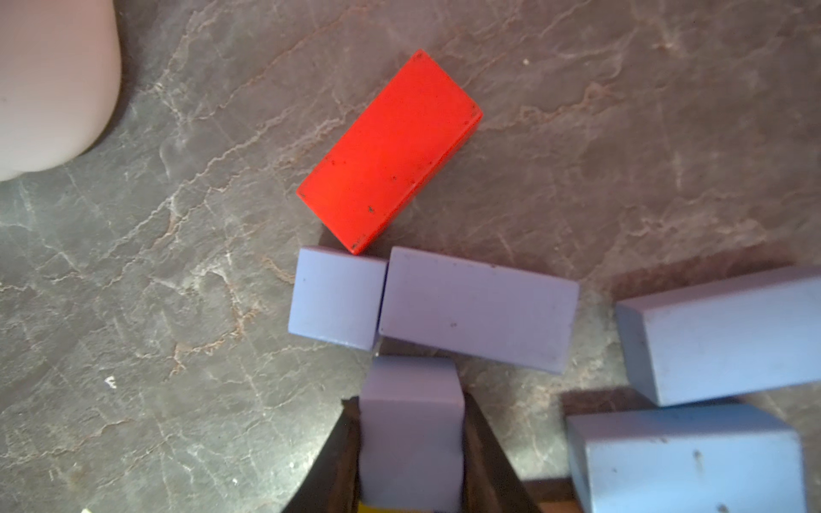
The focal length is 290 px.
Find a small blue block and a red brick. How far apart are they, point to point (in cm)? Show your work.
Small blue block: pixel (411, 426), depth ≈ 8.0 cm
Red brick: pixel (390, 151), depth ≈ 9.5 cm
Difference in the image plane ≈ 7.6 cm
Depth difference = 9.5 − 8.0 = 1.5 cm
Straight-line distance = √(difference in the image plane² + depth difference²) = √(7.6² + 1.5²) = 7.7 cm
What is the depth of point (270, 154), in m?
0.114
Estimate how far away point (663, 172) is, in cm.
10.0
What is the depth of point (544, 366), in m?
0.092
